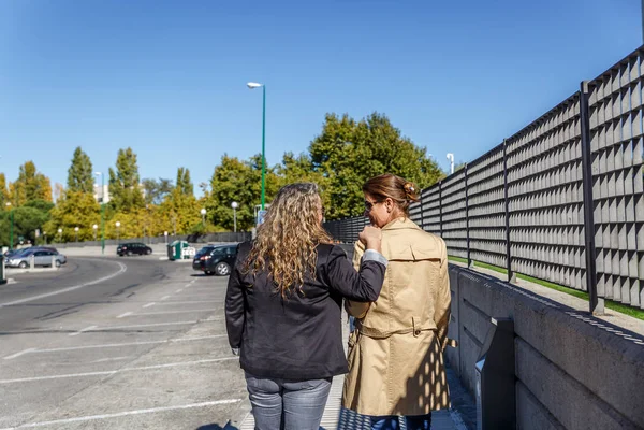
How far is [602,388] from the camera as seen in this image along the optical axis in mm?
2582

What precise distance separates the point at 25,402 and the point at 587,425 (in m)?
5.66

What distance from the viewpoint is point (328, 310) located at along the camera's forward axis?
9.91 ft

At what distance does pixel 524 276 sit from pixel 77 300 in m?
16.5

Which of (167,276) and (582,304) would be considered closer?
(582,304)

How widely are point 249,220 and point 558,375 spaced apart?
69830 mm

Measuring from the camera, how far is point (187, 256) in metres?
56.5

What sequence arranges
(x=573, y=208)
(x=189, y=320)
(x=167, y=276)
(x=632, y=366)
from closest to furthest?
(x=632, y=366) → (x=573, y=208) → (x=189, y=320) → (x=167, y=276)

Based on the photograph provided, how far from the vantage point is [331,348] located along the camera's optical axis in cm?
301

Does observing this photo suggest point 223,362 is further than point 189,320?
No

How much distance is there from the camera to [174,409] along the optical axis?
643 centimetres

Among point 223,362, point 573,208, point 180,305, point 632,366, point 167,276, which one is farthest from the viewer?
point 167,276

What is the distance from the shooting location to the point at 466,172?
6812 millimetres

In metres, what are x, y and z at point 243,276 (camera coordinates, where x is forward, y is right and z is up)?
(3.04, -0.34, -0.27)

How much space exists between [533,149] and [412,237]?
1.55m

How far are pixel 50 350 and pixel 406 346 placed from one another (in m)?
8.13

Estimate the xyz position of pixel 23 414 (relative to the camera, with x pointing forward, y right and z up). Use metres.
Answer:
(6.29, -2.66, -1.77)

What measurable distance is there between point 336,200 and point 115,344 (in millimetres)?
41827

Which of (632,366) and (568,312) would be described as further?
(568,312)

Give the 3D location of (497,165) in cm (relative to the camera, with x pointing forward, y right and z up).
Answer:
(555, 138, 39)

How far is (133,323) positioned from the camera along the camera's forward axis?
44.5ft

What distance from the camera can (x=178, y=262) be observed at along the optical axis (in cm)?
5231

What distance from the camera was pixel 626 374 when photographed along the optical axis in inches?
92.2
